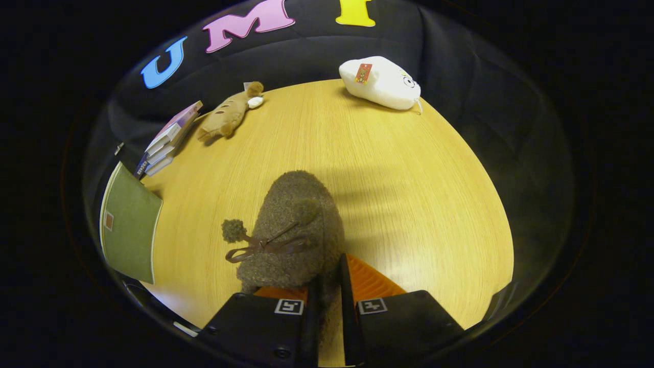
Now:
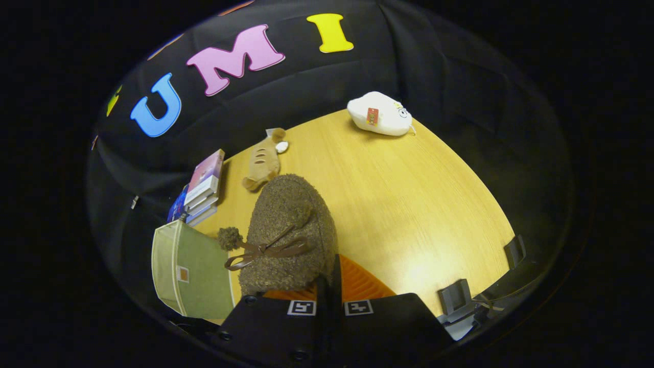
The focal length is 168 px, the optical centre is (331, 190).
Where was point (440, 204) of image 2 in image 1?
[431, 209]
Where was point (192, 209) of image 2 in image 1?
[151, 157]
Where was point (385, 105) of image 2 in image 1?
[388, 69]
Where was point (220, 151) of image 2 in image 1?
[199, 103]
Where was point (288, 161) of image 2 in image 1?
[254, 117]
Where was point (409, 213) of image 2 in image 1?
[374, 211]
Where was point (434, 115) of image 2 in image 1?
[448, 113]
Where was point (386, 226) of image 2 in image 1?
hidden
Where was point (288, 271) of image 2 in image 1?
on the gripper
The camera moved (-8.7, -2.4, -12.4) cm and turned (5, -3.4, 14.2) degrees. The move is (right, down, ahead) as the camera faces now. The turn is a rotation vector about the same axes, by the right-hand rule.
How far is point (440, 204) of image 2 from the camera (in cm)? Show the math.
Match in image 1: (431, 209)
Lens distortion: too large to triangulate
Estimated depth ≈ 29.7 cm
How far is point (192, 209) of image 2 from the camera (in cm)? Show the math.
Match in image 1: (151, 157)
Lens distortion: too large to triangulate
Estimated depth ≈ 44.6 cm
